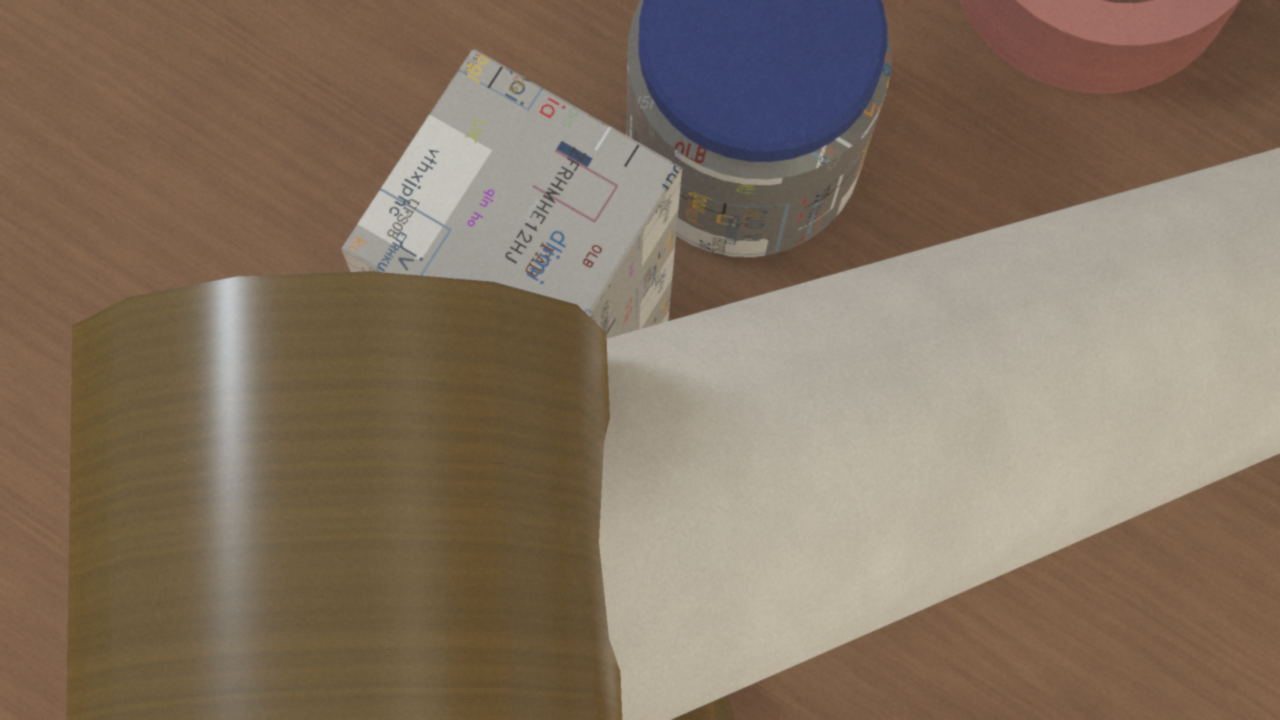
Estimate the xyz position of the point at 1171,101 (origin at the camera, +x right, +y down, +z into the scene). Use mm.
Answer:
(194, -95, 836)

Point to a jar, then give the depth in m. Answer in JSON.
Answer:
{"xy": [758, 111], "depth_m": 0.713}

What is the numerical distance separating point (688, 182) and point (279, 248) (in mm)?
161

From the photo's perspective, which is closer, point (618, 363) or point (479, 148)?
point (618, 363)

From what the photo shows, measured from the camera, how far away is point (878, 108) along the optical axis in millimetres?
734

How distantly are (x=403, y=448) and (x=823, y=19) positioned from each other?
15.17 inches

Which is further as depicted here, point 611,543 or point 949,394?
point 949,394

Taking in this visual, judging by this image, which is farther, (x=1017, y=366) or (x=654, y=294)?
(x=654, y=294)

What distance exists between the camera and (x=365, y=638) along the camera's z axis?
0.358 meters

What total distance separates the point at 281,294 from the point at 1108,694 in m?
0.485

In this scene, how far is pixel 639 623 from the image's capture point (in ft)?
1.320

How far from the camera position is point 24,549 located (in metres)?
0.793

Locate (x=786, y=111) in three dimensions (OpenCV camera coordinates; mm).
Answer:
(46, -77, 713)

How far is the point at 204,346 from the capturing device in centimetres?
37.2

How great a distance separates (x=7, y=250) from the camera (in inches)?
32.22

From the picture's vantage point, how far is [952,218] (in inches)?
32.48

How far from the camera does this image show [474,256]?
63.0 cm

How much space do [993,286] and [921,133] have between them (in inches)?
13.85
